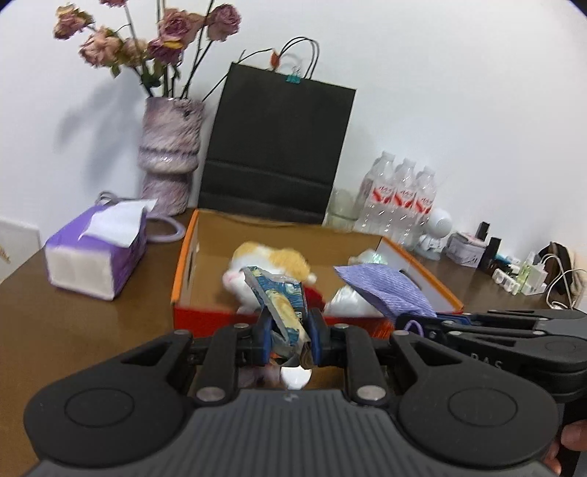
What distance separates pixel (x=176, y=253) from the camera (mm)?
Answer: about 400 mm
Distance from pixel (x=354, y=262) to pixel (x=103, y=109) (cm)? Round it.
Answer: about 68 cm
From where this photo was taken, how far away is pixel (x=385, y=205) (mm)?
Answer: about 622 mm
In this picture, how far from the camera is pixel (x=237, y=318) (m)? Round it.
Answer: about 0.21 m
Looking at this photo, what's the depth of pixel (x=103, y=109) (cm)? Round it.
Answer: about 50 cm
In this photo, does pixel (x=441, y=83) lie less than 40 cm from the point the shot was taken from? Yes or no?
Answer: no
